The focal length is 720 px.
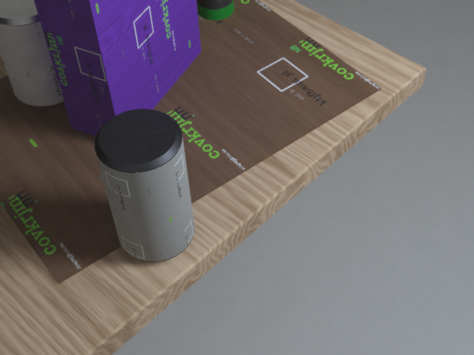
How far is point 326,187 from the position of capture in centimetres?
151.9

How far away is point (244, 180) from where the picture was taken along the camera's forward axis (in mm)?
667

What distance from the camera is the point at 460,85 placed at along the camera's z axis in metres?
1.714

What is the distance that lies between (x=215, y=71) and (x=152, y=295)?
0.280m

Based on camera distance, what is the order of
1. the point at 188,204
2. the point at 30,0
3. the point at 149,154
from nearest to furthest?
the point at 149,154
the point at 188,204
the point at 30,0

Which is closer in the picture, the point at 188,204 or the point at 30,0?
the point at 188,204

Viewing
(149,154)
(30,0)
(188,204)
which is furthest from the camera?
(30,0)

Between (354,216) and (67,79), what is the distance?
91.2 centimetres

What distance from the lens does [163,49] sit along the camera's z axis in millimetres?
709

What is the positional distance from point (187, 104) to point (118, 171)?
0.228 meters

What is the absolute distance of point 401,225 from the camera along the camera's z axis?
4.747ft

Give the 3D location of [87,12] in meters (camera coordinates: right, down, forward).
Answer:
(-0.122, -0.134, 0.583)

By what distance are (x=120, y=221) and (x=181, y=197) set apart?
0.178 feet

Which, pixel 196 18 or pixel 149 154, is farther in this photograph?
pixel 196 18

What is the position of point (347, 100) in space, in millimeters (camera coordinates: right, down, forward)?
(113, -79, 730)

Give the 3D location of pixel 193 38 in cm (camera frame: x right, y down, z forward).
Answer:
(-4.6, -14.7, 76.2)

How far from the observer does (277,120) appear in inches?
28.14

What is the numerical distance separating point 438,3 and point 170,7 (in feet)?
4.625

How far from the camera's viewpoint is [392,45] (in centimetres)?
182.1

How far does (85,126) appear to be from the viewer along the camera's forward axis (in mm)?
703

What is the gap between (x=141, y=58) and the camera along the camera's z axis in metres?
0.677

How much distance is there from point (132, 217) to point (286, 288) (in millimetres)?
838

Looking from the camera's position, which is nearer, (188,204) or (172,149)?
(172,149)
